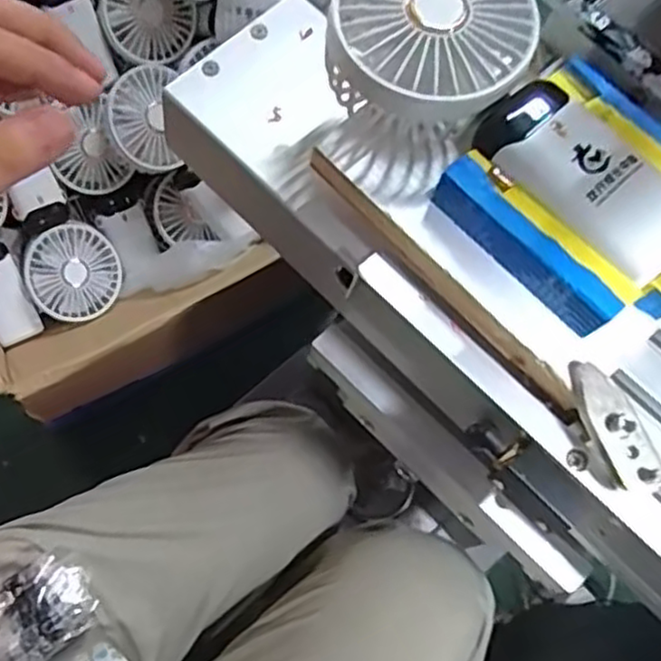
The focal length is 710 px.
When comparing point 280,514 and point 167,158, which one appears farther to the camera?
point 167,158

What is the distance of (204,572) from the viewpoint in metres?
0.489

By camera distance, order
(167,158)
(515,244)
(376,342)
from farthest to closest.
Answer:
(167,158), (376,342), (515,244)

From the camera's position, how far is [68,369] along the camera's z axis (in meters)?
0.576

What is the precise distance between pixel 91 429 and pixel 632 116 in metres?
0.950

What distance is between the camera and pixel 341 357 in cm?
42.9

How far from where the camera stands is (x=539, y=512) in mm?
337

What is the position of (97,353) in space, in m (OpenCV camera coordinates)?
(-0.201, 0.021, 0.585)

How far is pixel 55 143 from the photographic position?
0.957 ft

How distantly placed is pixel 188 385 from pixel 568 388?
34.28 inches

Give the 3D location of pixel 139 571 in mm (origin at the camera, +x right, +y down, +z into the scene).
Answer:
(-134, 169, 469)

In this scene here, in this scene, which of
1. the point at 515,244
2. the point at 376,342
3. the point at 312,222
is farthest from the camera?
the point at 376,342

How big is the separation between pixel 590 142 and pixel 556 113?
0.062ft

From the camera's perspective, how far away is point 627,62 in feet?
1.158

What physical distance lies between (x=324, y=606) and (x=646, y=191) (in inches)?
11.50

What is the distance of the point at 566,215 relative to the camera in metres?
0.318

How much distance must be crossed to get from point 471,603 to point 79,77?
0.376 meters

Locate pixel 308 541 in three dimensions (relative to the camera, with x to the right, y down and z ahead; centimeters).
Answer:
(-1.9, 15.9, 52.3)

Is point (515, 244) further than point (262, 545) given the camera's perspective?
No

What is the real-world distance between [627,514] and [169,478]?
1.010 ft

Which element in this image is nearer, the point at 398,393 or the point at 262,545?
the point at 398,393

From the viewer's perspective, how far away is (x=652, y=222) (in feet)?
1.042

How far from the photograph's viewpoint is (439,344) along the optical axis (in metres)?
0.345
